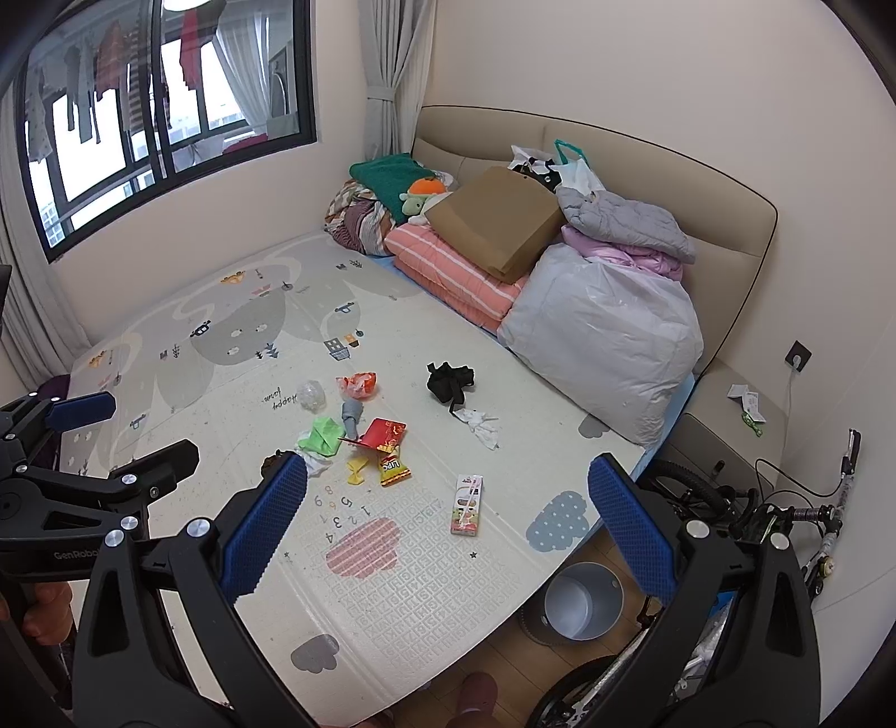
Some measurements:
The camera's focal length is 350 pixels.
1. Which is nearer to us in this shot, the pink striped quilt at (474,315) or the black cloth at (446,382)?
black cloth
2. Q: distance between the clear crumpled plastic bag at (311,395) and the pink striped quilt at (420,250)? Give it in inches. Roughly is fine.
25
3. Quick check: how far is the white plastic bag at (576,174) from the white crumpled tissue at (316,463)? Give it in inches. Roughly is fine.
43
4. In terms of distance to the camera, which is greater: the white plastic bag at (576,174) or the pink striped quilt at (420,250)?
pink striped quilt
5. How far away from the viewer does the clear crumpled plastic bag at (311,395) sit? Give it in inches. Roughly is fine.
32
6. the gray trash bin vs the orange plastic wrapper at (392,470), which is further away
gray trash bin
